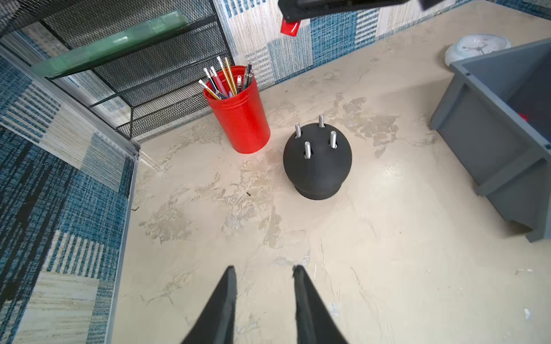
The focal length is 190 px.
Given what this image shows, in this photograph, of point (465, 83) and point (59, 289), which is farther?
point (59, 289)

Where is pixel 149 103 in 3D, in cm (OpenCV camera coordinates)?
(-33.2, -16.8, 54.7)

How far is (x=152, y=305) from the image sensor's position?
337 mm

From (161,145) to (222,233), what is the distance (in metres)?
0.353

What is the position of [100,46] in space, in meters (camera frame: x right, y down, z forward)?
(-0.276, -0.187, 0.319)

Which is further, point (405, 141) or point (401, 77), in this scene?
point (401, 77)

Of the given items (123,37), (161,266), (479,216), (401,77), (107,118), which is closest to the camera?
(479,216)

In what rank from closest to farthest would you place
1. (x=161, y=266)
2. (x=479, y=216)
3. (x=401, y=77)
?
1. (x=479, y=216)
2. (x=161, y=266)
3. (x=401, y=77)

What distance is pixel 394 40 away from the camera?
1.867ft

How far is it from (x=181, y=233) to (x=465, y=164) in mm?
536

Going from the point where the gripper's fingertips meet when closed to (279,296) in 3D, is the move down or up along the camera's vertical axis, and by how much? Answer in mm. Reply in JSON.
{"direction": "down", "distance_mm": 137}

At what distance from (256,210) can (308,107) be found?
0.947 feet

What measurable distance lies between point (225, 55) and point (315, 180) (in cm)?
41.5

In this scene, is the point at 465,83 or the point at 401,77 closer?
the point at 465,83

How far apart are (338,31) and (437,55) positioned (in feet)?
0.859

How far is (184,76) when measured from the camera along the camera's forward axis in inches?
20.80

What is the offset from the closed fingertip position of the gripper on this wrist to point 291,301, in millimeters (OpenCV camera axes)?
(38, 140, 196)

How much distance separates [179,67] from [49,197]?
38.1 centimetres

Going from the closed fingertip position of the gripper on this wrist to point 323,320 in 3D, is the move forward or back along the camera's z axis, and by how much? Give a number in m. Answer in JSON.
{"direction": "back", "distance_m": 0.031}

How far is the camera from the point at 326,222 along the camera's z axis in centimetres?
34.1

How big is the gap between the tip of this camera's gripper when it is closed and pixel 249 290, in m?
0.258

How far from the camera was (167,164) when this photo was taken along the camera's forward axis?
52.2 cm

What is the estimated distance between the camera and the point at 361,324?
0.259 meters

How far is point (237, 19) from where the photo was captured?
480 millimetres

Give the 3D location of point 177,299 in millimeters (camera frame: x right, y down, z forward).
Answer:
(-154, 214, 333)

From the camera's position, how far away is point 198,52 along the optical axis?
50.0cm

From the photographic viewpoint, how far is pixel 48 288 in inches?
12.74
